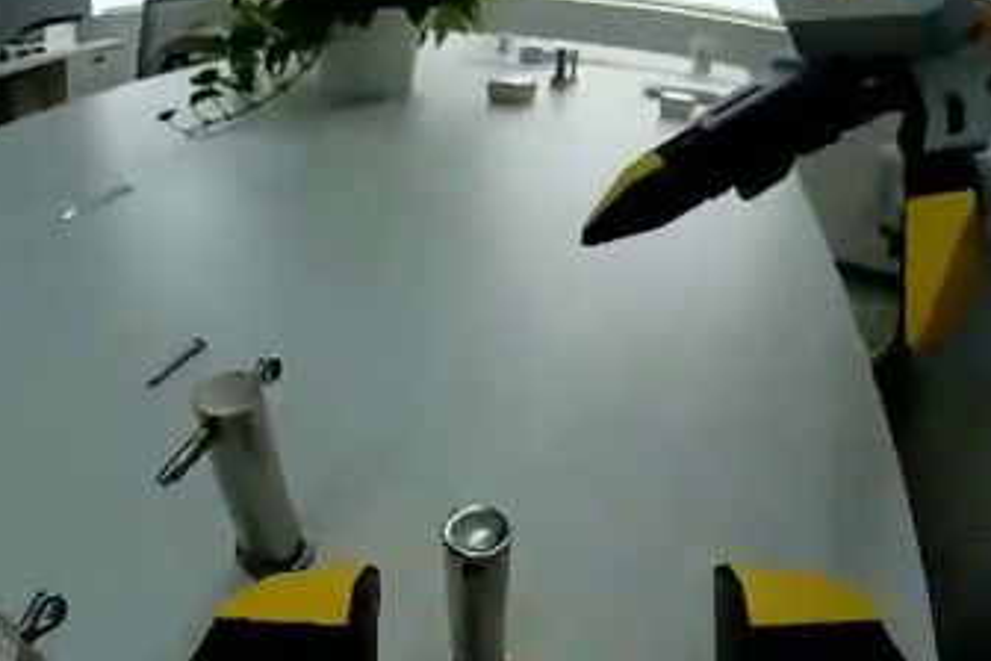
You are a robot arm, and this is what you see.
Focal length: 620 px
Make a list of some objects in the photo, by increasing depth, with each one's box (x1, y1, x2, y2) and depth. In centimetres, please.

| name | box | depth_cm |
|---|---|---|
| metal cylindrical pin | [192, 372, 313, 575] | 14.2 |
| white plant pot | [316, 12, 419, 103] | 75.8 |
| white cabinet | [65, 44, 133, 100] | 238.8 |

